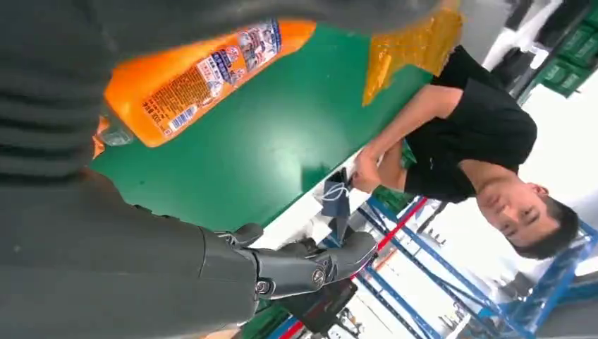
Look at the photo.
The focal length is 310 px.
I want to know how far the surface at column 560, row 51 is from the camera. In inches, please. Approx. 120 inches.
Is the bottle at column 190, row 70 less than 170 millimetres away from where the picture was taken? No.
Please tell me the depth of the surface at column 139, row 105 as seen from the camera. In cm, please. Approx. 27 centimetres.
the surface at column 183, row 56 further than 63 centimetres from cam No.
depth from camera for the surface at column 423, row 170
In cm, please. Approx. 118 centimetres.
